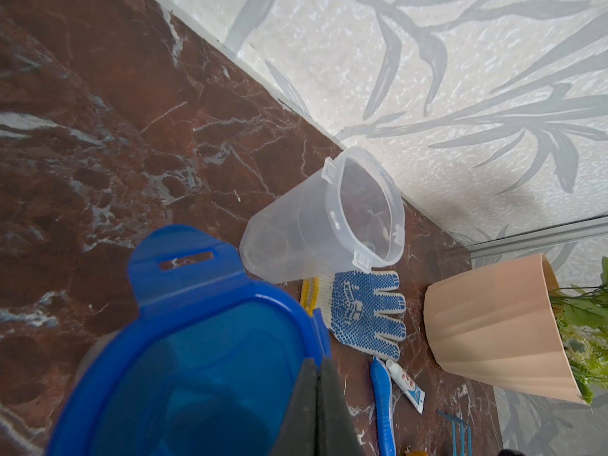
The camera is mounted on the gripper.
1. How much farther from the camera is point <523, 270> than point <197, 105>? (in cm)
9.1
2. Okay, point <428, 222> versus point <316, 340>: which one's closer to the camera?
point <316, 340>
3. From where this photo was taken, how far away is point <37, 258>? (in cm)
16.7
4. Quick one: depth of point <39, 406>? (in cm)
15.2
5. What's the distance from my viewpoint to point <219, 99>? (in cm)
28.6
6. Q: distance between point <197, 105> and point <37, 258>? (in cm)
17.8
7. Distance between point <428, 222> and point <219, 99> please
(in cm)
50.2
